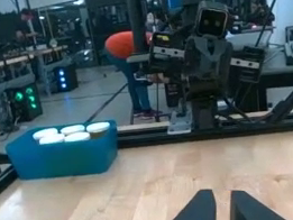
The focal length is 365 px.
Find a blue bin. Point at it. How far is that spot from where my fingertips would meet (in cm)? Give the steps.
Where the fingertips would meet: at (224, 208), depth ≈ 11.0 cm
Blue bin: at (62, 151), depth ≈ 63.9 cm
Ahead = object depth - fingertip depth = 63.9 - 11.0 = 52.9 cm
Right of the fingertips ≈ -23.5 cm
Down from the fingertips ≈ -0.8 cm
Distance = √(ahead² + right² + down²) = √(52.9² + (-23.5)² + (-0.8)²) = 57.9 cm
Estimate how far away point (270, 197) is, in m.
0.500
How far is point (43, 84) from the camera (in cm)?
439.5
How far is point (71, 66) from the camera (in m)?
4.420
